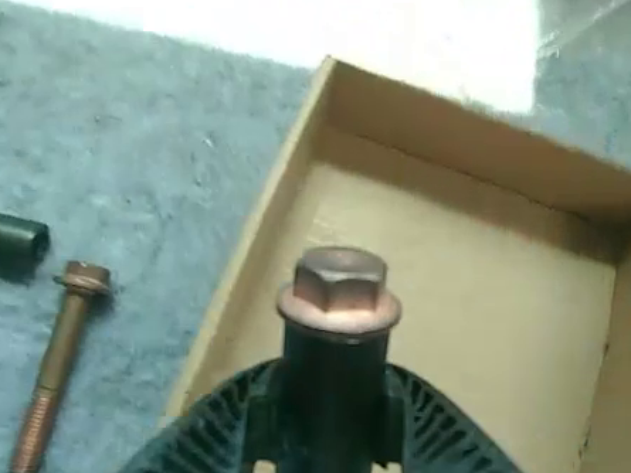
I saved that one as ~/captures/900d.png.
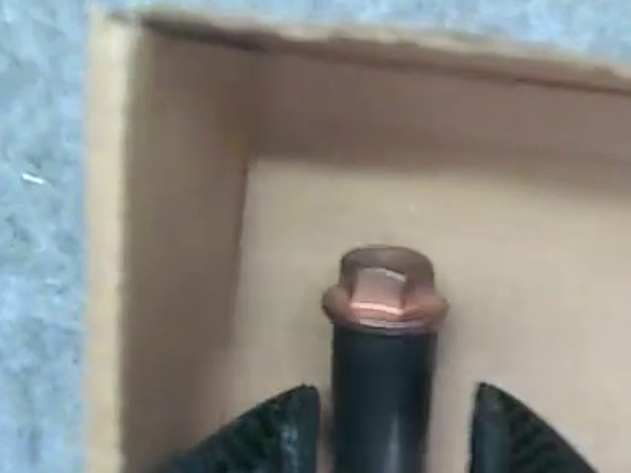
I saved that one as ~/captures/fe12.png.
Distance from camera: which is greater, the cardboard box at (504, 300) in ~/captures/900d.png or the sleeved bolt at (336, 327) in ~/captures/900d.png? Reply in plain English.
Looks like the cardboard box.
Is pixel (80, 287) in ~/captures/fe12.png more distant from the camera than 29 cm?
no
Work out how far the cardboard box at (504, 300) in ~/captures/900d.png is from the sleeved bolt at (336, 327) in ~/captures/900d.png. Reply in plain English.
About 17.0 cm, straight-line.
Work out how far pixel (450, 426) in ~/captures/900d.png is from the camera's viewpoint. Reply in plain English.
Maybe 10.3 cm.
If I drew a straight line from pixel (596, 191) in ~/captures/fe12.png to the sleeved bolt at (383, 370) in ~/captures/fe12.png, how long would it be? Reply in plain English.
About 4.9 cm.
